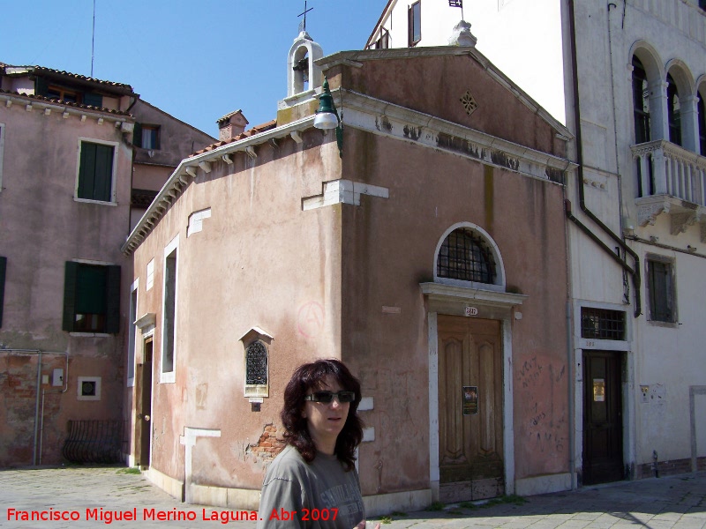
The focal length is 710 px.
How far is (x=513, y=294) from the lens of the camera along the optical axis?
33.0ft

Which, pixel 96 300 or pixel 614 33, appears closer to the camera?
pixel 614 33

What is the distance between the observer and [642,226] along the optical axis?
12.7m

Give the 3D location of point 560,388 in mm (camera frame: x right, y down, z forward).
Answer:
(3148, 1878, 10773)

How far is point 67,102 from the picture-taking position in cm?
1636

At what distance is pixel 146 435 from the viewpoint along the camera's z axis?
1306 cm

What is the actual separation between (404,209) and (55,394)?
989cm

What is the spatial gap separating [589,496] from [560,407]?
1.32m

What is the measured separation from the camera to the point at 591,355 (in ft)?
37.9

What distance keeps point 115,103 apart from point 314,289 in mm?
12507

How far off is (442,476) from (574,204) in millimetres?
5143

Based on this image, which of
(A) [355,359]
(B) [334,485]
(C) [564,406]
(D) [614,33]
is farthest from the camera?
(D) [614,33]

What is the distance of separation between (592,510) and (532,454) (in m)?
1.29

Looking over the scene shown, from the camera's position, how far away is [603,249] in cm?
1184

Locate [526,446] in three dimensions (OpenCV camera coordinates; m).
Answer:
(2.47, 2.59, 10.11)

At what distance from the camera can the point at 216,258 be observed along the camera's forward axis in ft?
32.7

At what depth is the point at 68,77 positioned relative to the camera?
1777 cm

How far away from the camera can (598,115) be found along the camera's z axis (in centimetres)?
1246

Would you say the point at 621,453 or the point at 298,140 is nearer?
the point at 298,140

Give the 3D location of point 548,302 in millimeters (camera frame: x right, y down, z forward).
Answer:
(2974, 584, 10820)

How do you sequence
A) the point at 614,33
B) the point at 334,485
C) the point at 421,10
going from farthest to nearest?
the point at 421,10 → the point at 614,33 → the point at 334,485

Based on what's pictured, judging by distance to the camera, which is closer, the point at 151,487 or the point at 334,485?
the point at 334,485

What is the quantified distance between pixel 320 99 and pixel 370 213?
1509mm
